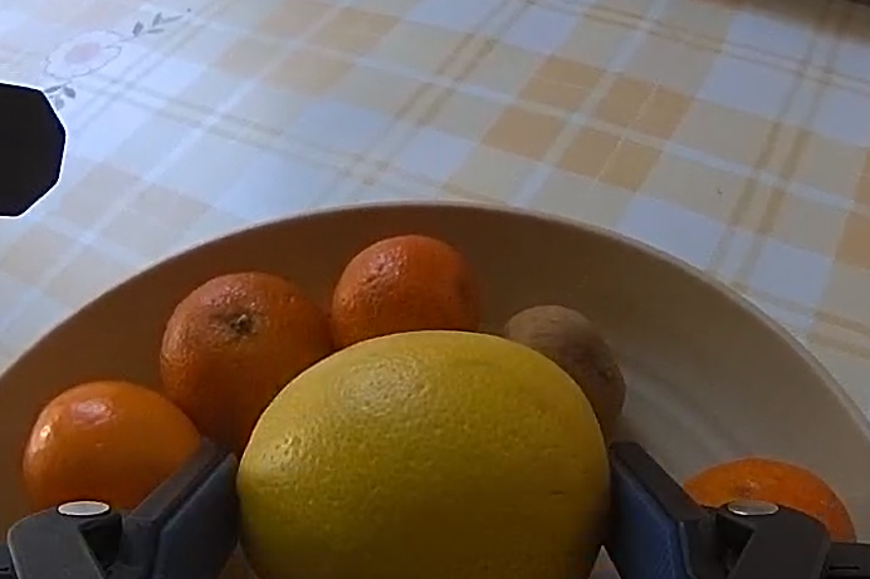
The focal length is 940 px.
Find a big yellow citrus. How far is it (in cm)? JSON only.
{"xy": [423, 489], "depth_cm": 11.5}
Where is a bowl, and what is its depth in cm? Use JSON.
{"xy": [728, 335], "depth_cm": 18.5}
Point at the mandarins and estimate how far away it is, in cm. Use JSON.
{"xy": [244, 342], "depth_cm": 18.5}
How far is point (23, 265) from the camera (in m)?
0.26
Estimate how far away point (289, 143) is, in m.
0.28
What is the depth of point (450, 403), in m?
0.12
